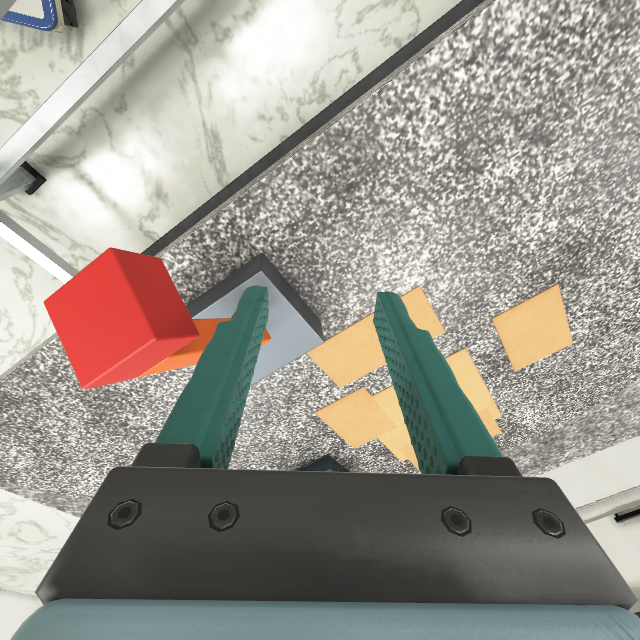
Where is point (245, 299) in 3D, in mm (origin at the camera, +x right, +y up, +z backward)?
(-32, 9, -147)

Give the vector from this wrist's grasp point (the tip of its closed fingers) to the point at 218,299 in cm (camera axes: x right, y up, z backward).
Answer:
(-11.7, 1.6, -21.8)

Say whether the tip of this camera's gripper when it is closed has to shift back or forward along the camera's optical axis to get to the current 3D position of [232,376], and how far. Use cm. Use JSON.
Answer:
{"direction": "back", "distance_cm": 6.7}

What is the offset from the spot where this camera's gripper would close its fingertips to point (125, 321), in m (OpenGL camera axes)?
(-0.107, -0.009, -0.016)

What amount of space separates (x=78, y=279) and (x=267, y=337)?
20.7 centimetres

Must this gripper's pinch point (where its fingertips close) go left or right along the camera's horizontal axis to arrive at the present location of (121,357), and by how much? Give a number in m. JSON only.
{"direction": "left", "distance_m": 0.110}

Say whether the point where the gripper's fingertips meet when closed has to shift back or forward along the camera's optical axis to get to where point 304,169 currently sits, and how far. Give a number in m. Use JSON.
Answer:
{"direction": "forward", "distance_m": 0.194}

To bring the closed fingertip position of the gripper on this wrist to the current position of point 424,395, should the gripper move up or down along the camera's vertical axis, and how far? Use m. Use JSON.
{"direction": "down", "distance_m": 0.030}

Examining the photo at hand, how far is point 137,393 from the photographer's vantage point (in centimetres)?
52.1

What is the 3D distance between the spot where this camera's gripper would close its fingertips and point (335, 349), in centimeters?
34.6

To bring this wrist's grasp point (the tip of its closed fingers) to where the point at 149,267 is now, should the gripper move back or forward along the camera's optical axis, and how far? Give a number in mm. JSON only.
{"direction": "forward", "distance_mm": 39}

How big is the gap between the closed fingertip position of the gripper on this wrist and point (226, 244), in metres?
0.270

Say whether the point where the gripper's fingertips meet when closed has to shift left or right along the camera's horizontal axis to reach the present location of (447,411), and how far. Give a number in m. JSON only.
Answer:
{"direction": "right", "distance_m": 0.033}

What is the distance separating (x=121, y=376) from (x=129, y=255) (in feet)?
0.243

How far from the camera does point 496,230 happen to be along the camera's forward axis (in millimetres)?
428

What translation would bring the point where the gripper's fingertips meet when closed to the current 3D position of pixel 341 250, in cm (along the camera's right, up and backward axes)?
(2.6, 7.9, -25.3)

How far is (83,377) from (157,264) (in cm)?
7.8

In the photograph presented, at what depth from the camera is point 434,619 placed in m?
0.042

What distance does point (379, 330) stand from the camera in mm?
154

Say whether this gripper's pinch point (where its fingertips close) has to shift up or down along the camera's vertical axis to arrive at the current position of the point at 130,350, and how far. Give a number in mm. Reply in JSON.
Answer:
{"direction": "down", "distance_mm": 24}
